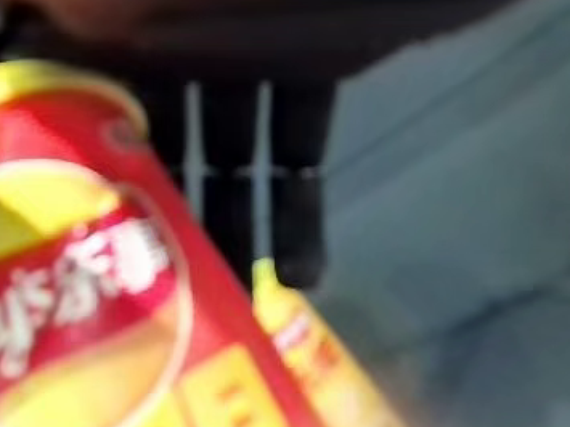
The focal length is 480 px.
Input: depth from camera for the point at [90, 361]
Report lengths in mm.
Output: 74 millimeters
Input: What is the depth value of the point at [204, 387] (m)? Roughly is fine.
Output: 0.08 meters
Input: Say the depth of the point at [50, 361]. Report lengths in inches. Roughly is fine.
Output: 3 inches
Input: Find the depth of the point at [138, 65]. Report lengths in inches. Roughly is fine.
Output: 3 inches
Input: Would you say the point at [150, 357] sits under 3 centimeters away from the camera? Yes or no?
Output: no
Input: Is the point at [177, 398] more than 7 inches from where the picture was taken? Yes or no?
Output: no
